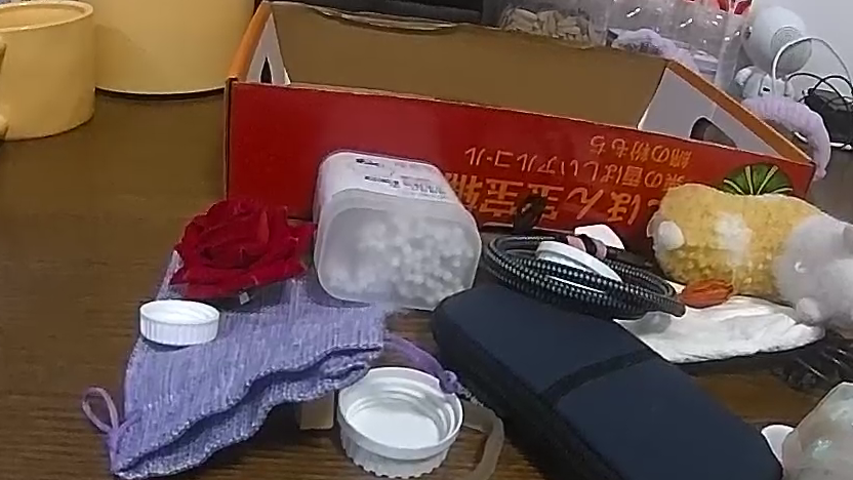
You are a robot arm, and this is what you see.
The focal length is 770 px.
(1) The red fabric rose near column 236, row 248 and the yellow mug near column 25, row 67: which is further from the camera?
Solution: The yellow mug
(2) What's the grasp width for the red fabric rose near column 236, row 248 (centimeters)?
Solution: 5.4 cm
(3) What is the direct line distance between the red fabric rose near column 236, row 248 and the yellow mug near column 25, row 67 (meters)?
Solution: 0.249 m
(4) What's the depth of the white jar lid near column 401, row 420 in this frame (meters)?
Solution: 0.245 m
